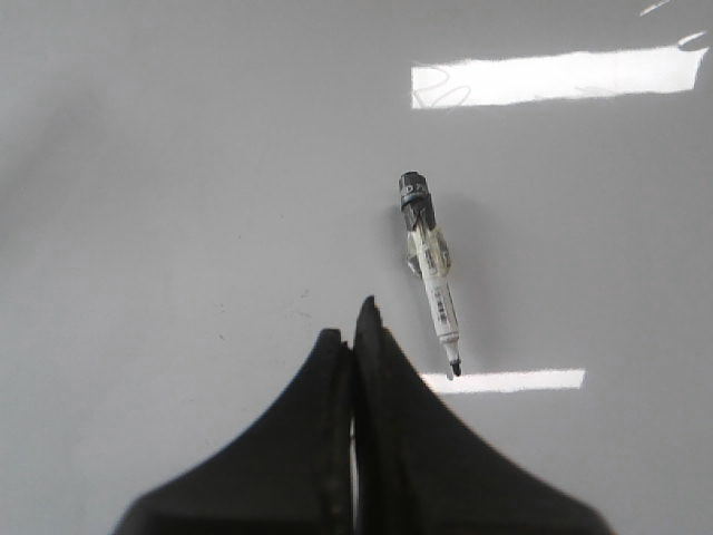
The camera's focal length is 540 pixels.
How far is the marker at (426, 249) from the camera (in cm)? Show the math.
Actual size ≈ 13.6 cm
Edges: (407, 173), (457, 374)
Size in the image = √((457 − 407)² + (374 − 173)²) = 207 px
Distance = focal length × actual size ÷ size in the image = 540 × 13.6 ÷ 207 = 35.5 cm
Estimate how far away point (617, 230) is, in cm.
39.2
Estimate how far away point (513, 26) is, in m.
0.441
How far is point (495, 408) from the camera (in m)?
0.362
